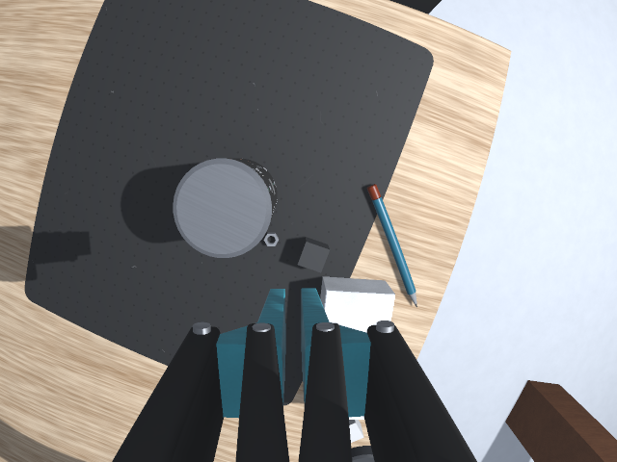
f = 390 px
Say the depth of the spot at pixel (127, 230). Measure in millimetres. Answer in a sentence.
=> From the lens, the spot at pixel (127, 230) is about 384 millimetres away.
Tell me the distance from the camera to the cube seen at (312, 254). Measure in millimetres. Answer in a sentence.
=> Relative to the camera, the cube seen at (312, 254) sits at a depth of 371 millimetres.
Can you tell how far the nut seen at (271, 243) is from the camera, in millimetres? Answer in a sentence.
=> The distance between the lens and the nut seen at (271, 243) is 387 millimetres.
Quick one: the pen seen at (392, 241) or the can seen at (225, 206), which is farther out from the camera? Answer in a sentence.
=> When the can seen at (225, 206) and the pen seen at (392, 241) are compared by camera distance, the farther is the pen.
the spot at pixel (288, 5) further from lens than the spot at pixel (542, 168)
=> No
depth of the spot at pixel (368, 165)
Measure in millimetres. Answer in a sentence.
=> From the viewpoint of this photo, the spot at pixel (368, 165) is 382 millimetres away.
